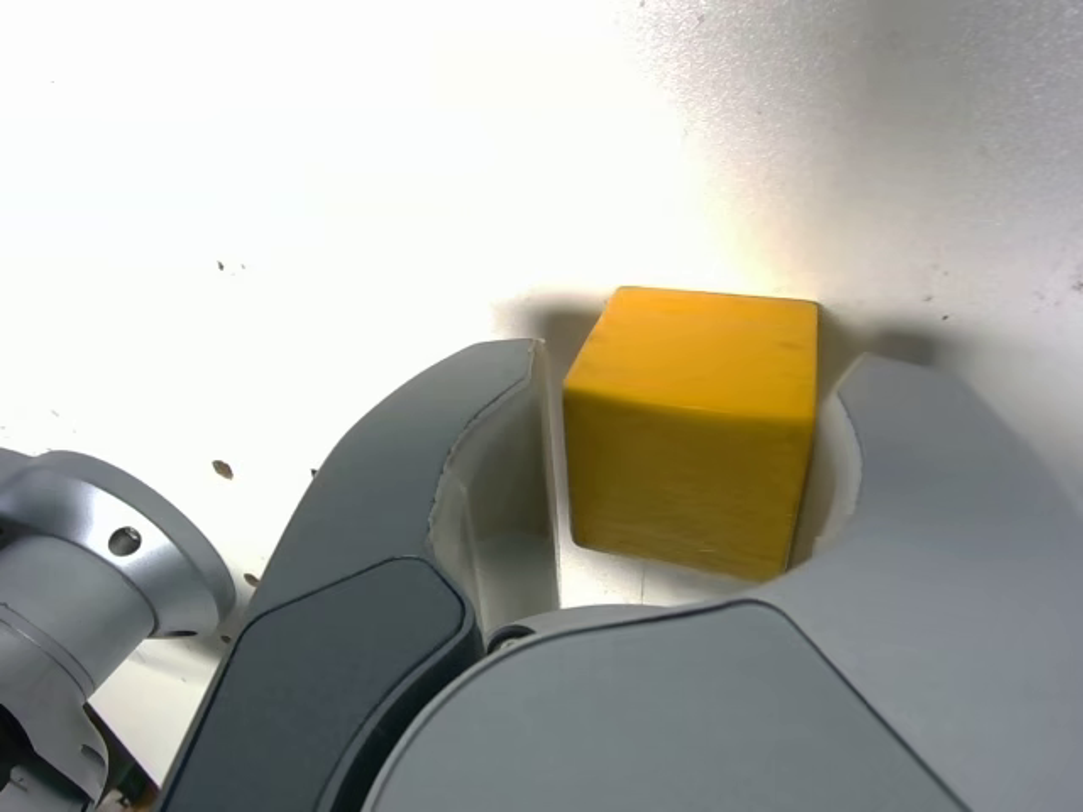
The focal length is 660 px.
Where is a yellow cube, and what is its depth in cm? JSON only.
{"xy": [689, 388], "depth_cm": 10.6}
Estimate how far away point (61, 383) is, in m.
0.239
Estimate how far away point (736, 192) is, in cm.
12.3
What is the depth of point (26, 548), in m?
0.253
